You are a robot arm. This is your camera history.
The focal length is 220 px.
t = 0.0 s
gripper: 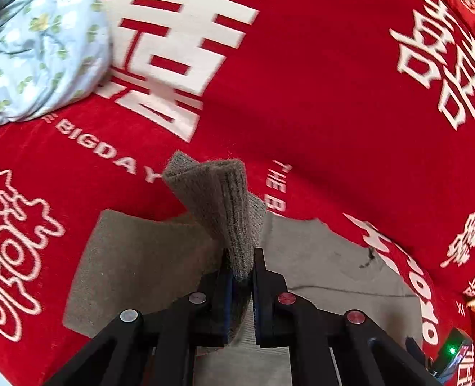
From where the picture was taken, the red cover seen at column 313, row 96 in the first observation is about 315 millimeters away.
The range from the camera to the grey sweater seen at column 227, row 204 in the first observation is 88 millimeters.
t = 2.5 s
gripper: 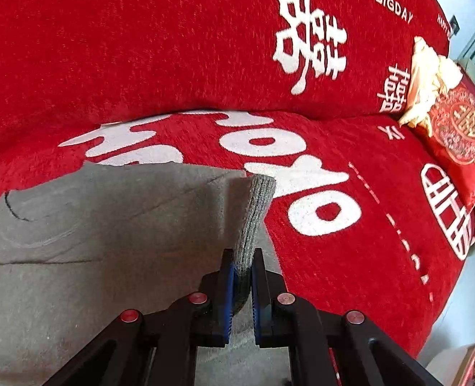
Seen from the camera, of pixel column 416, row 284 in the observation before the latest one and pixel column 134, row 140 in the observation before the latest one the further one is pixel column 416, row 284 in the observation before the latest one.
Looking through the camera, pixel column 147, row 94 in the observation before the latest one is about 393 millimeters away.
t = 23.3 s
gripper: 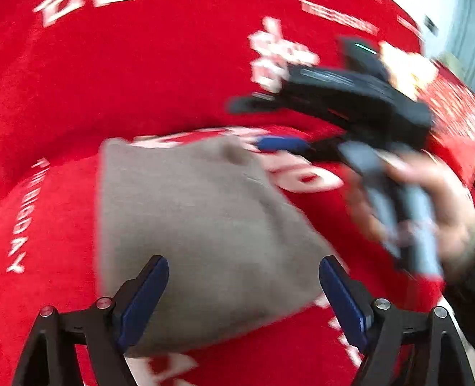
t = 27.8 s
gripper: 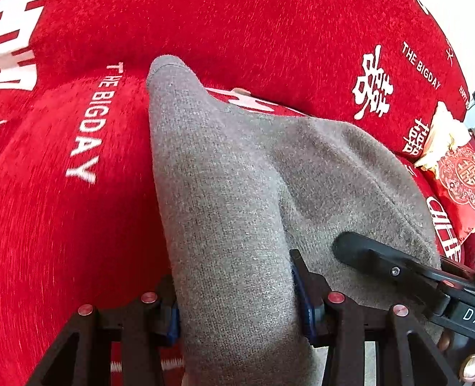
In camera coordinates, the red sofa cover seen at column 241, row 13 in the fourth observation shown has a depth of 280 millimeters.
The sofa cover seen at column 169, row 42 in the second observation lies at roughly 209 millimeters from the camera.
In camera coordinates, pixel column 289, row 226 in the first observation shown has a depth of 312 millimeters.
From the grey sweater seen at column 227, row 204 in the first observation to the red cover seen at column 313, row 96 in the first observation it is 303 millimeters.
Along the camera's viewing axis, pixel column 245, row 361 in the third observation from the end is 143 millimeters out.
